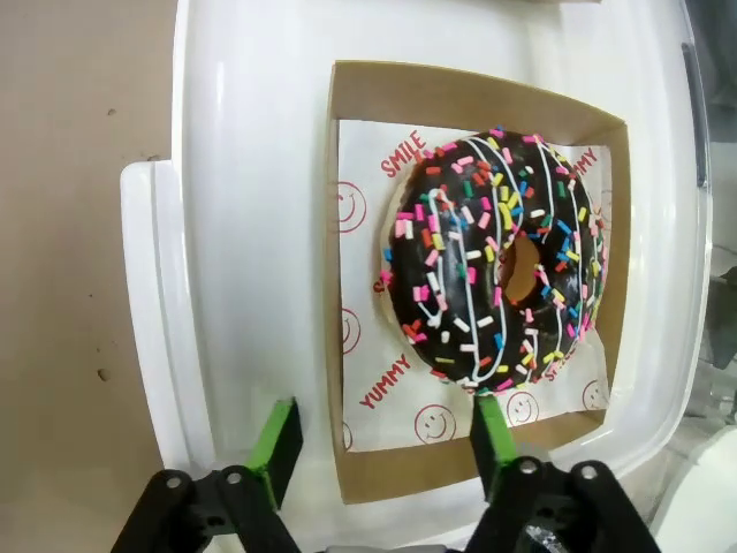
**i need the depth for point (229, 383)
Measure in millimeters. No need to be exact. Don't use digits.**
One hundred forty-five millimetres

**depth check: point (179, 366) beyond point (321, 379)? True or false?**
False

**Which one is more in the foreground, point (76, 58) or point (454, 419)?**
Point (76, 58)

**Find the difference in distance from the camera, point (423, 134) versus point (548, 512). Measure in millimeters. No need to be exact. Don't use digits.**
Sixty-one millimetres

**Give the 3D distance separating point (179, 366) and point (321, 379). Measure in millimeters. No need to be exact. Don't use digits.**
Fifty-six millimetres

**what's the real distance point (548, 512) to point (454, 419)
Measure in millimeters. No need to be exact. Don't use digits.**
Eighty-five millimetres

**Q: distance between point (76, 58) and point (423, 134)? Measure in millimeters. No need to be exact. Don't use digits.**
One hundred thirty-one millimetres

